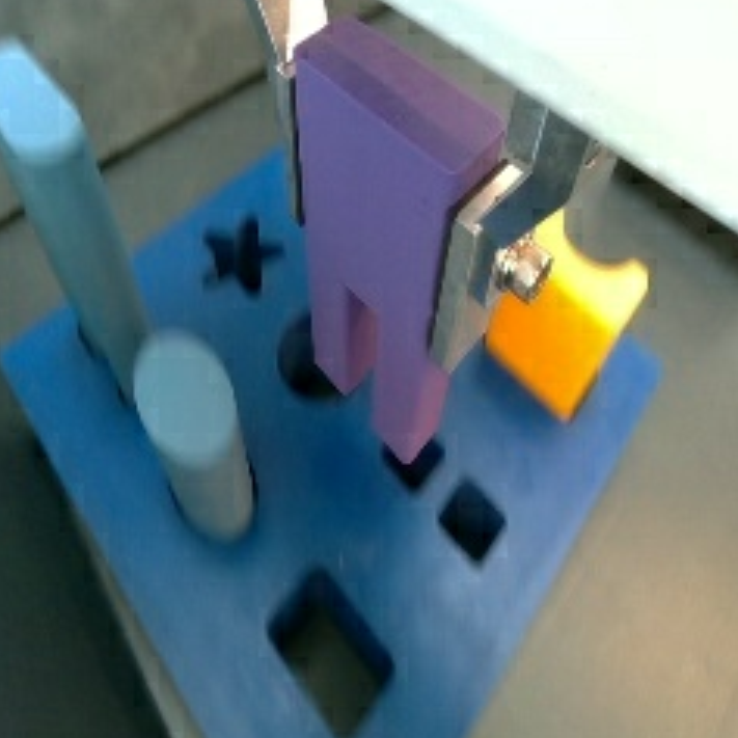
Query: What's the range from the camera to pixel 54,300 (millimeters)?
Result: Close to 300 millimeters.
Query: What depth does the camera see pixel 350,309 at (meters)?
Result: Approximately 0.176 meters.
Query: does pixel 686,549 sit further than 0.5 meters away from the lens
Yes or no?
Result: No.
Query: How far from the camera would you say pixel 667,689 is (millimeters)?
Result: Maybe 228 millimeters.
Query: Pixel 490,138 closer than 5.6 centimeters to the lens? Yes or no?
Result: No.
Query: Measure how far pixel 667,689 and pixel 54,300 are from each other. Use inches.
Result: About 14.7 inches, straight-line.
